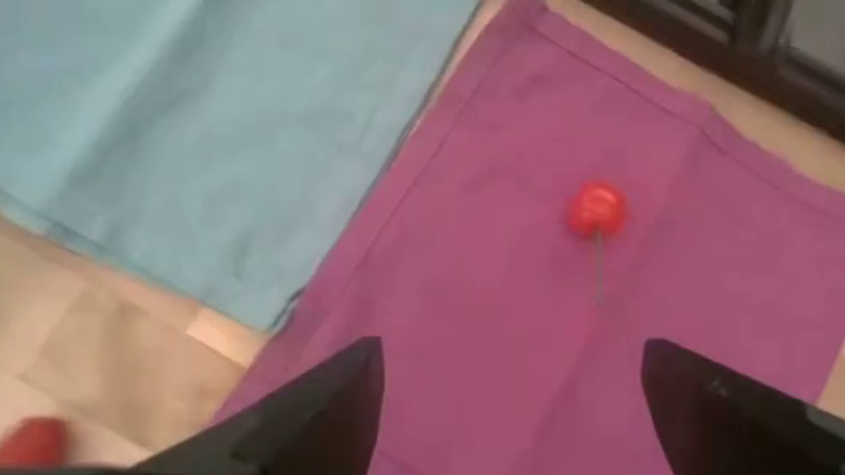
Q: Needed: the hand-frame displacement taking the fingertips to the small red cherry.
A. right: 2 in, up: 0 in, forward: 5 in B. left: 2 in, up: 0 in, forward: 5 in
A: A
